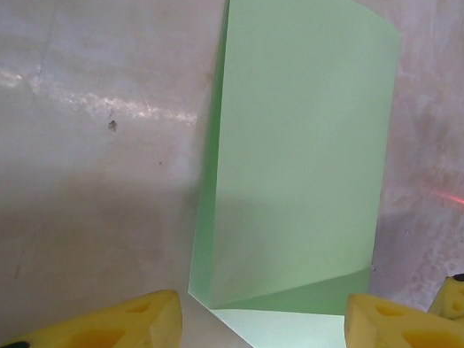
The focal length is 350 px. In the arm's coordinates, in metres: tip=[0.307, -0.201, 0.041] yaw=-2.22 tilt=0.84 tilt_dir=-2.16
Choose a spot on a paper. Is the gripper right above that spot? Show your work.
Paper: pixel (302, 143)
Spot straight below the gripper: (217, 279)
Gap right in the picture ~ 0.042 m
Gap up in the picture ~ 0.033 m
Picture right, in the arm's axes = (cos(yaw), sin(yaw)) = (cos(-2.22), sin(-2.22)) = (-0.605, -0.797)
Picture up, in the arm's axes = (-sin(yaw), cos(yaw)) = (0.797, -0.605)
Move = gap right * picture right + gap up * picture up = 0.042 * (-0.605, -0.797) + 0.033 * (0.797, -0.605) = (0.001, -0.053) m
Target = tip + move = (0.307, -0.201) + (0.001, -0.053) = (0.308, -0.254) m
Length of the move = sqrt(0.001**2 + (-0.053)**2) = 0.053 m
Lined up (within 0.02 m)? 0.053 >= 0.02, so no
